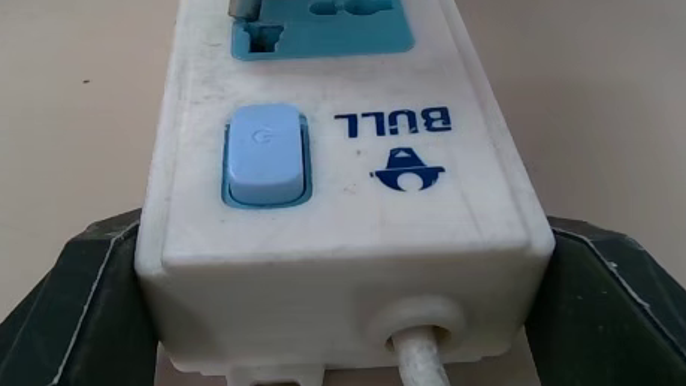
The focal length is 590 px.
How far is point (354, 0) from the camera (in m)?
0.113
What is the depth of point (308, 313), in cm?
8.0
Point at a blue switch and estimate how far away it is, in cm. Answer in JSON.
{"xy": [263, 138], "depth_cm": 8.5}
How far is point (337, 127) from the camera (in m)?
0.089
